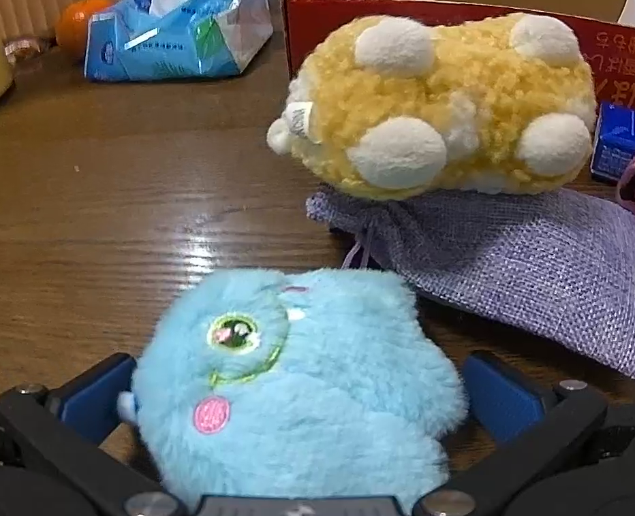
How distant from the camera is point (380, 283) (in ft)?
0.473

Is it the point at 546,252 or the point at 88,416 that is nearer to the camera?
the point at 88,416

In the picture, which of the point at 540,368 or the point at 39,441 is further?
the point at 540,368

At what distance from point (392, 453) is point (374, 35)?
104mm

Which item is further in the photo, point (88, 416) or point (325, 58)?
point (325, 58)

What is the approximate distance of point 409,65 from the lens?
0.125 metres

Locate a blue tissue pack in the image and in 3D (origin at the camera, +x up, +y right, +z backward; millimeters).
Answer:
[182,30], at (157, -93, -320)

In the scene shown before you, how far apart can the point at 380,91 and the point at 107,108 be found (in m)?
0.251

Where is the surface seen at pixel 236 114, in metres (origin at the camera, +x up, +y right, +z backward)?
(0.086, -0.048, -0.294)

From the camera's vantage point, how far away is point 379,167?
0.128 m

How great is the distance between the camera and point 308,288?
13.8cm

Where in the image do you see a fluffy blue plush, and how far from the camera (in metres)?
(305, 357), 0.122 metres

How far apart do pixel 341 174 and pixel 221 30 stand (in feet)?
0.773

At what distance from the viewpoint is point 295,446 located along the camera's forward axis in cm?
10.5

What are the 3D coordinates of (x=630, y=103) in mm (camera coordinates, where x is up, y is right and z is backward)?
(94, 197, -264)

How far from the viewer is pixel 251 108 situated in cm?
30.0

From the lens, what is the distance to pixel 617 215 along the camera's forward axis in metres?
0.178

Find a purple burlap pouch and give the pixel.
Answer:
(523, 269)

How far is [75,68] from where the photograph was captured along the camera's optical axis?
0.379 m

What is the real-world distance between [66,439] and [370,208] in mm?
120

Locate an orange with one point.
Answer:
(80, 17)
